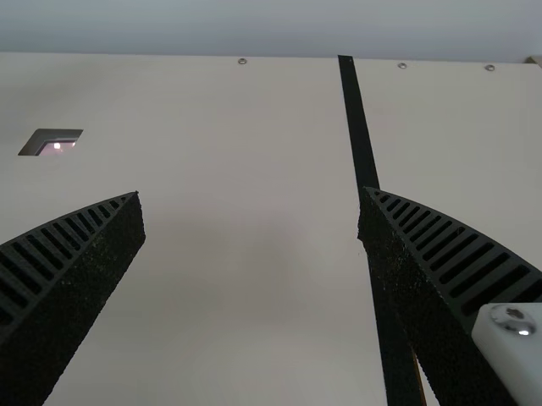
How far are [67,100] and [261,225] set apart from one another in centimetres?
33.2

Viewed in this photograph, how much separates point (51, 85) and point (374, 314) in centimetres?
51.0

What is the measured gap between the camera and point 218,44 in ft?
1.83

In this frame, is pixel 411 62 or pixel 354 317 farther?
pixel 411 62

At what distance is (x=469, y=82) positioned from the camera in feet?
1.56

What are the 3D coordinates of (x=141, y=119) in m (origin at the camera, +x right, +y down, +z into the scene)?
(-0.166, -0.105, 0.420)

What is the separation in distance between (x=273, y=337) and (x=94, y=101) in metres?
0.39

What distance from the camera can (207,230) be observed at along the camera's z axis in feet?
1.05

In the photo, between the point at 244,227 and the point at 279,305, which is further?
the point at 244,227

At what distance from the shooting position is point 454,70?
0.49 meters

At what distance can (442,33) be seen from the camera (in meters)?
0.52

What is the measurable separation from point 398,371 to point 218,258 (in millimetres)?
169

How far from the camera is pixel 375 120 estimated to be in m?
0.42

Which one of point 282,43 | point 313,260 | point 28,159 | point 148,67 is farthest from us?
point 282,43

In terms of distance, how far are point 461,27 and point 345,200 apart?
385 millimetres

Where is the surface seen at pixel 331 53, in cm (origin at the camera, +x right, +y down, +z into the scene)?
(10.0, -25.0, 55.5)

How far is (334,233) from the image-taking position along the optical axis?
31.9 centimetres

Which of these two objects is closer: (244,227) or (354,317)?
(354,317)

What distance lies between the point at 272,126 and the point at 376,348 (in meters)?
0.28

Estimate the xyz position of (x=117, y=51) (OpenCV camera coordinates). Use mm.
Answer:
(-266, -261, 568)

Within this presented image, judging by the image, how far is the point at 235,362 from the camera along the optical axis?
0.25 metres

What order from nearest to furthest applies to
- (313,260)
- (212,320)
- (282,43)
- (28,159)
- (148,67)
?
(212,320) → (313,260) → (28,159) → (148,67) → (282,43)

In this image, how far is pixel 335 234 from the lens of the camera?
1.042 ft
